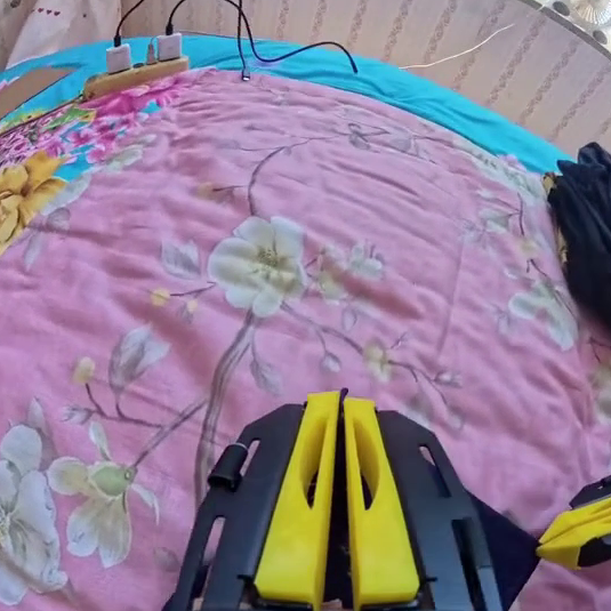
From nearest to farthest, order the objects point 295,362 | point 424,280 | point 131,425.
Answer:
1. point 131,425
2. point 295,362
3. point 424,280

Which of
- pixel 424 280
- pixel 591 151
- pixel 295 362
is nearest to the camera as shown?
pixel 295 362

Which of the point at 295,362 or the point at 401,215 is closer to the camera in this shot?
the point at 295,362

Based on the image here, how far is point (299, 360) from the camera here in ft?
0.765

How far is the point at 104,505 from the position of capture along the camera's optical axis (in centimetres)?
15.7

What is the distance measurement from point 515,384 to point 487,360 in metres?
0.036

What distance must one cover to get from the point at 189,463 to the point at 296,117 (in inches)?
17.40

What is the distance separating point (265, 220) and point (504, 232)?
11.60 inches

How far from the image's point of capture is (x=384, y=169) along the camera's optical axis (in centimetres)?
39.0

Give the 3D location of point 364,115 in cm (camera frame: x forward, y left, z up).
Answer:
(46.4, -8.1, 29.8)

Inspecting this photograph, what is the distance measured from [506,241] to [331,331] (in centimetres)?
27.4

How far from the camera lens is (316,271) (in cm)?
28.2

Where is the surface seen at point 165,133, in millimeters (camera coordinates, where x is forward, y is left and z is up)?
(400, 191, 242)

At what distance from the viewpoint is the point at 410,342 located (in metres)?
0.261

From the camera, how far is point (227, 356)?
22.3 centimetres

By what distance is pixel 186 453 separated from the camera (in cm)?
18.4

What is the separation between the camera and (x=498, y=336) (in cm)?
27.7

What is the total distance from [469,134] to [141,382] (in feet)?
2.026

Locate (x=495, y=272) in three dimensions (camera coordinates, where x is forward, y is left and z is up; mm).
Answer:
(327, -209, 47)

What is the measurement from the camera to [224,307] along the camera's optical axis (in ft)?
0.804

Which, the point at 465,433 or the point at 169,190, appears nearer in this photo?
the point at 465,433

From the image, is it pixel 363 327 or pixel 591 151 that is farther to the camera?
pixel 591 151

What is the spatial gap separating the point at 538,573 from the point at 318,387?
0.244 meters
